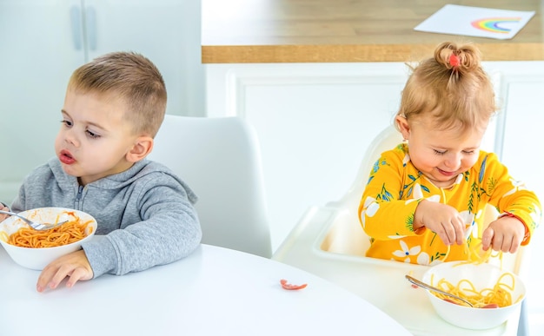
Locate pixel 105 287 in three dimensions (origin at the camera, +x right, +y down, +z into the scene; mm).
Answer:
(-235, 170, 1068)

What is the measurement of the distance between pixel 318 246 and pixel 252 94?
860 millimetres

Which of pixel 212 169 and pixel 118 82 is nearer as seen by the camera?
pixel 118 82

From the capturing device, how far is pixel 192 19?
8.43ft

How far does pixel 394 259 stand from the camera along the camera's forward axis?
1564 mm

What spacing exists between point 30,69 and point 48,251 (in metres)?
1.69

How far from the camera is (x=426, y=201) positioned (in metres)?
1.37

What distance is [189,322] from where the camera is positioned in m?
0.98

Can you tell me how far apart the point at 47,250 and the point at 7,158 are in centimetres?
177

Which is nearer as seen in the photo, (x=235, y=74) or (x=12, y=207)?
(x=12, y=207)

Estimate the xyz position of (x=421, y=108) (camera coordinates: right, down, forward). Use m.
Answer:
(0.29, -0.11, 1.44)

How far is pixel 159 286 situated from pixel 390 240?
63 centimetres

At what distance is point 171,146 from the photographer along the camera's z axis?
1.64 m

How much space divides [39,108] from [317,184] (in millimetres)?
1048

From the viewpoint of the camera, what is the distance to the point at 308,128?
229cm

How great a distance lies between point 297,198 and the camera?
95.0 inches

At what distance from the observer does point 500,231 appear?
134cm

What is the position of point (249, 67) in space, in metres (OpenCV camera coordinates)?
(-0.06, -0.29, 2.15)

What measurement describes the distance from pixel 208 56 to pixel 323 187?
0.59 meters

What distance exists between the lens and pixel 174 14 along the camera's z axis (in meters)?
2.56

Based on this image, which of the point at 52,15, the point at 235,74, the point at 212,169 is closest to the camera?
the point at 212,169

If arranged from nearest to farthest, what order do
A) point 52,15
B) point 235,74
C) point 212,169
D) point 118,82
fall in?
point 118,82 < point 212,169 < point 235,74 < point 52,15
